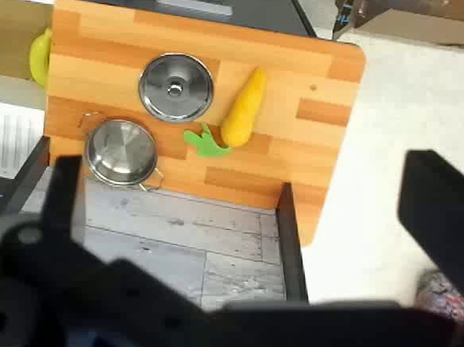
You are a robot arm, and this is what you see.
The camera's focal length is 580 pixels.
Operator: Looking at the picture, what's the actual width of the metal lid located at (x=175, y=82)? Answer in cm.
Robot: 9.6 centimetres wide.
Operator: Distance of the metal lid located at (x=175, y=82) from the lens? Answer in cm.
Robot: 75.8 centimetres or so.
